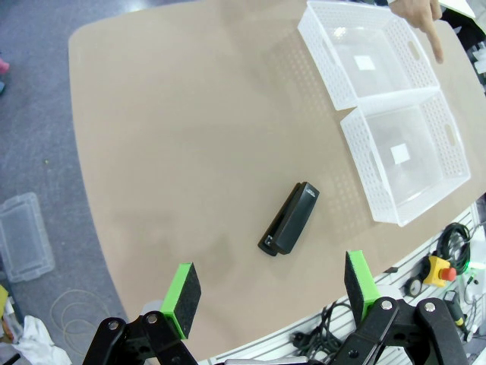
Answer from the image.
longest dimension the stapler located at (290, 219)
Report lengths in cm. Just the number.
12.1
